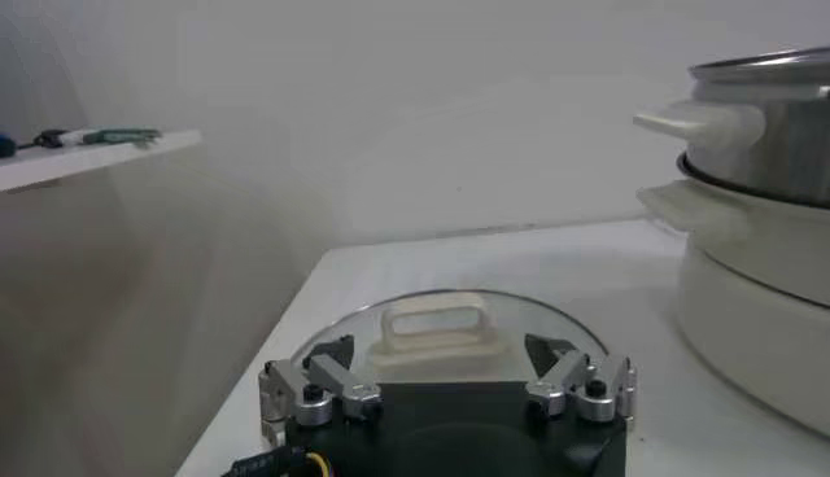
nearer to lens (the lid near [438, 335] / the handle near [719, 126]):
the handle
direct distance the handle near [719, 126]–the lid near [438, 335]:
9.2 inches
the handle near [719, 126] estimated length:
3.2 inches
